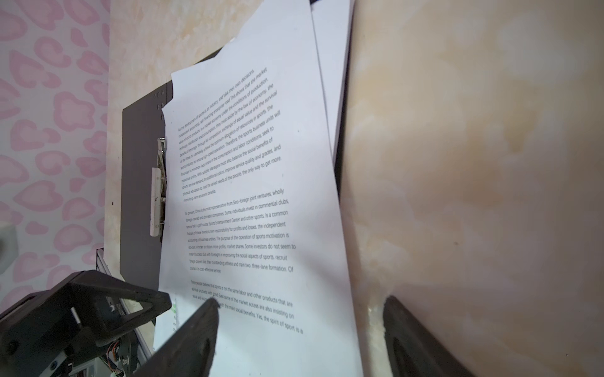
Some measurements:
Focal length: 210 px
Of the point at 379,183 and the point at 485,174, the one farther from the camera is the point at 379,183.
Of the point at 438,262 and the point at 207,108, the one farther from the camera is the point at 207,108.
Of the point at 215,190 and the point at 463,168, the one farther from the camera is the point at 215,190.
The estimated distance from the point at 207,108 to the point at 463,168 is 19 centimeters.
Going straight from the point at 438,262 to the point at 488,135 covers 5 centimeters.
Judging by eye, the point at 488,135 is 7 centimeters from the camera.
